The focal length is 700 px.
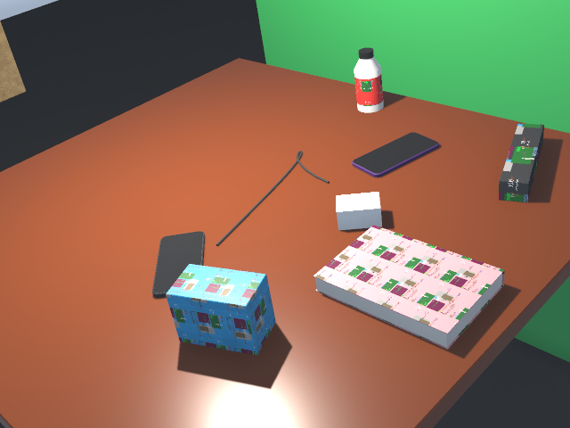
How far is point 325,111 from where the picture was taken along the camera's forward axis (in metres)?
1.460

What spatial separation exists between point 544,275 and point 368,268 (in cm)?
23.5

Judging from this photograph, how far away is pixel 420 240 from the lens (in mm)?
1037

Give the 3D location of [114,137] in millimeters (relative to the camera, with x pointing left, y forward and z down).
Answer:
(368, 1502, -164)

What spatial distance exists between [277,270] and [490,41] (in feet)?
2.278

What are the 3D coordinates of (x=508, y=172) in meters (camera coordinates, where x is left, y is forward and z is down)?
(-0.351, 1.092, -0.065)

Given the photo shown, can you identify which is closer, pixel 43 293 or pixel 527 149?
pixel 43 293

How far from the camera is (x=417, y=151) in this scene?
1247 mm

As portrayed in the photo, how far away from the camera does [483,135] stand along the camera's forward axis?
1279 mm

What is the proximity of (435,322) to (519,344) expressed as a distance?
96.5 cm

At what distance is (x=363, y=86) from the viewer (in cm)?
139.8

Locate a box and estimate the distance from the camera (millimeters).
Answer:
[222, 308], 856 millimeters

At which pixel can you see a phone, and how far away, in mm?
(394,154), 1248 mm

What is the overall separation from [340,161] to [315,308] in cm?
40.1

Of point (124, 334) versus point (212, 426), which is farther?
point (124, 334)

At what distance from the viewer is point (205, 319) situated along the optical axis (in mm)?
880

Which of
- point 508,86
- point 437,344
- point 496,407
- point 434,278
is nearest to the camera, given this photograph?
point 437,344

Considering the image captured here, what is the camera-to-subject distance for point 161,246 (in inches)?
43.57

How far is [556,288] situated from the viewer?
94.1 cm
